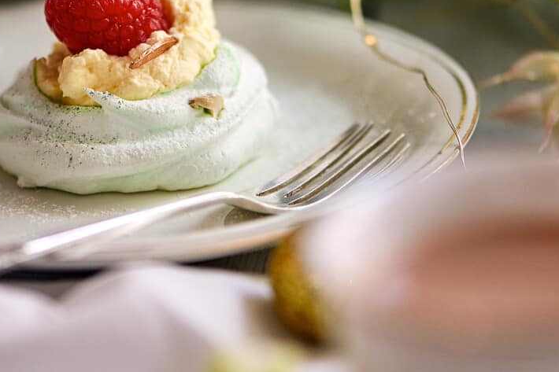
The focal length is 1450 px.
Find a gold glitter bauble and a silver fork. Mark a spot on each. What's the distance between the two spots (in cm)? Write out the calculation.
Gold glitter bauble: pixel (296, 292), depth ~ 26.0 cm
Silver fork: pixel (266, 200), depth ~ 32.0 cm
Gap in the image plane ~ 1.8 cm
Depth gap = 32.0 - 26.0 = 6.0 cm
Distance = sqrt(gap in the image plane**2 + depth gap**2) = sqrt(1.8**2 + 6.0**2) = 6.3 cm
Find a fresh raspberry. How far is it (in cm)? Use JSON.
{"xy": [105, 8], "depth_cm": 34.2}
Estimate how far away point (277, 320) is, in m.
0.266
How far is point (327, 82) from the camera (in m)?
0.387
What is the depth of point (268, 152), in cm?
35.9
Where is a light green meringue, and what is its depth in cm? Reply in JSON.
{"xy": [135, 132], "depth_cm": 34.0}
